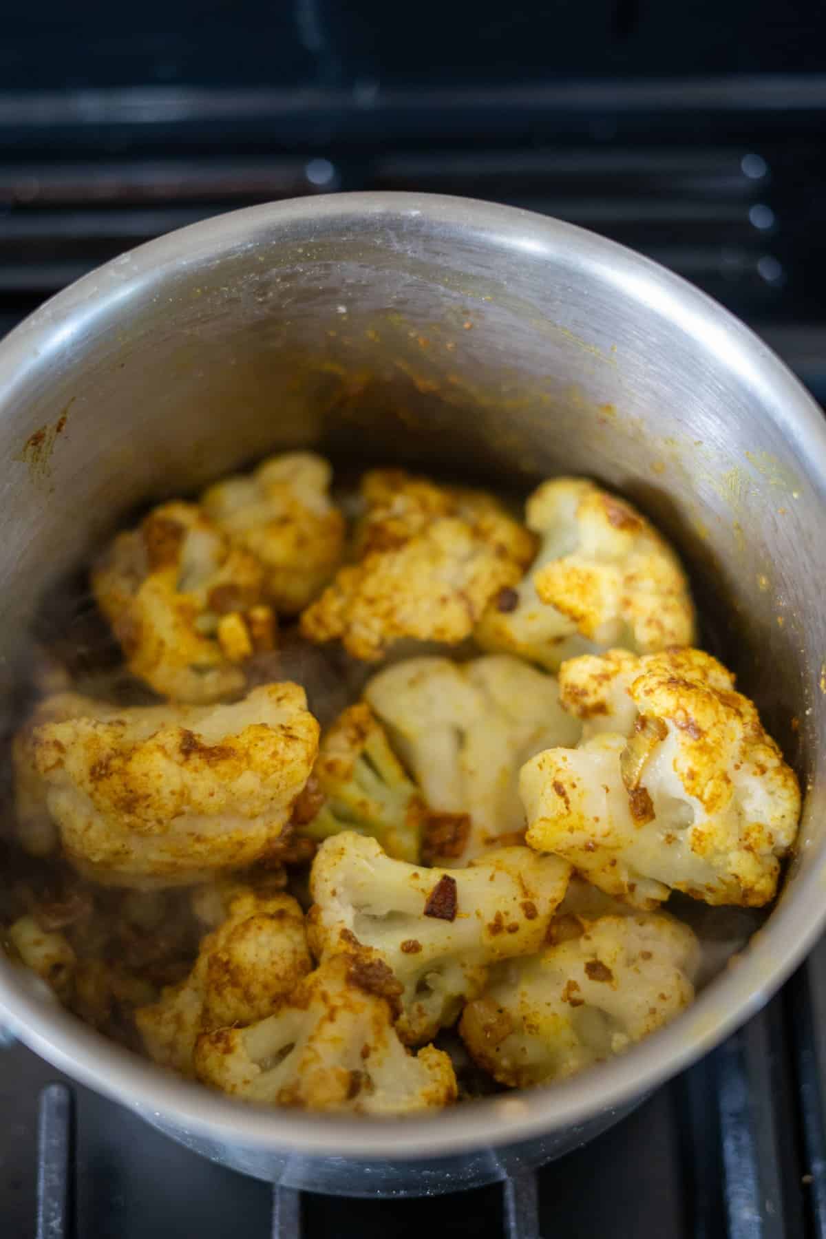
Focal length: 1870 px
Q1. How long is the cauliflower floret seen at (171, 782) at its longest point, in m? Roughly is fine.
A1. 0.06 m

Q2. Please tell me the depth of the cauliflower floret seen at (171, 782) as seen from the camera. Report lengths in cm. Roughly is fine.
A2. 36 cm

